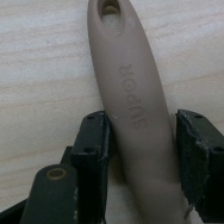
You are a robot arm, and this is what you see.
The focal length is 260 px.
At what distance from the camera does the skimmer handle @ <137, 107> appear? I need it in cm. roughly 8.6 cm
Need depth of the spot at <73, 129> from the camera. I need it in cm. roughly 11.3 cm
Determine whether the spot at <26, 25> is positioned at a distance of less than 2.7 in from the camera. no
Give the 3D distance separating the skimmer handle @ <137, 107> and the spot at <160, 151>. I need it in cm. roughly 1.7 cm
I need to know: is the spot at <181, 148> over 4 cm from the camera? yes
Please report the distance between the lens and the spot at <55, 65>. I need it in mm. roughly 112 mm
